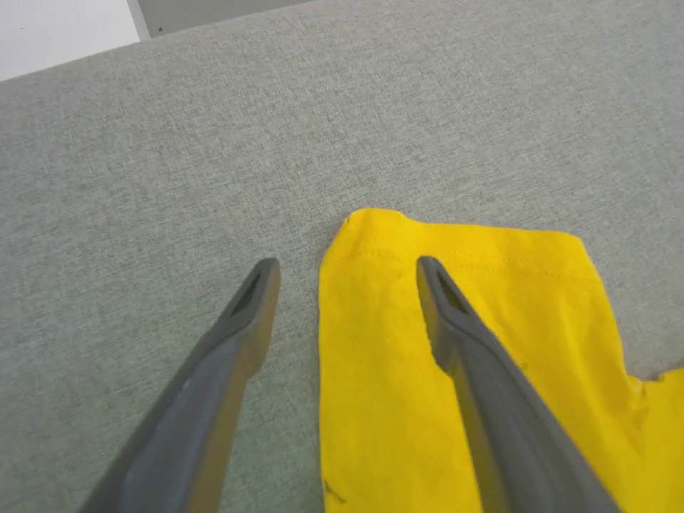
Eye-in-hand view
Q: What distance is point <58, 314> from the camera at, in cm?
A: 12.0 centimeters
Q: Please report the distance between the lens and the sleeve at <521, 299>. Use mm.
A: 143 millimeters
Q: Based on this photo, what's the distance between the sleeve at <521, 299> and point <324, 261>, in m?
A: 0.081 meters
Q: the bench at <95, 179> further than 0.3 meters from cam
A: nope
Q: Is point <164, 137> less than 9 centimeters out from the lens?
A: nope
